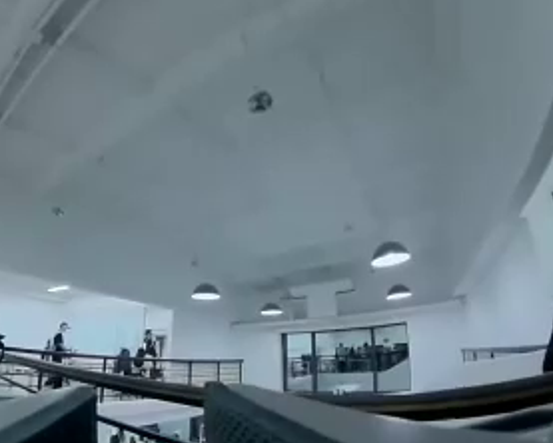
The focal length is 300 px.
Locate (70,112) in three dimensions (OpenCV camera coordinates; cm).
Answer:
(-188.1, -112.8, 235.4)

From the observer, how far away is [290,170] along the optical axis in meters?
3.91

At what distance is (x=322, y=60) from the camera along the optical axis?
255.8 centimetres

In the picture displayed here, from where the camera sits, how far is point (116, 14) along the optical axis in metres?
1.73

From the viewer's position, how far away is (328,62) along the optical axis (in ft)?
8.48

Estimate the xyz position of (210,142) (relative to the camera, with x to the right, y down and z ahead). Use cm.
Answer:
(-68.4, -88.1, 324.9)

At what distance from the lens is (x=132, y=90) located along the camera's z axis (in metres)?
2.38

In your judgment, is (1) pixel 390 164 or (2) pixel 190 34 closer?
(2) pixel 190 34

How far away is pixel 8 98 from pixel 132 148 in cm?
141.9

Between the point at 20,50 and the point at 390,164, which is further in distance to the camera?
the point at 390,164

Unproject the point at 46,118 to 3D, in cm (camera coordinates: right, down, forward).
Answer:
(-215.8, -110.7, 230.5)

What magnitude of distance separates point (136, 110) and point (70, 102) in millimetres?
644

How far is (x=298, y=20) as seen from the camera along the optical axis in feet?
7.11

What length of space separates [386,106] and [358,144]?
0.59 m

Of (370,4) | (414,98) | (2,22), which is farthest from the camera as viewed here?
(414,98)

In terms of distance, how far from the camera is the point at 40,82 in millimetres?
1952

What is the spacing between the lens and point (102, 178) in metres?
3.39

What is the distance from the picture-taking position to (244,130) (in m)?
3.18

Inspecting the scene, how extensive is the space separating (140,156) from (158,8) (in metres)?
1.78

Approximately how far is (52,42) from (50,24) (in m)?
0.15

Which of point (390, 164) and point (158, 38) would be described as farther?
point (390, 164)

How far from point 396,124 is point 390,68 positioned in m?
0.76

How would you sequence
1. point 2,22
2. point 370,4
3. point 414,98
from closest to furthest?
point 2,22 → point 370,4 → point 414,98
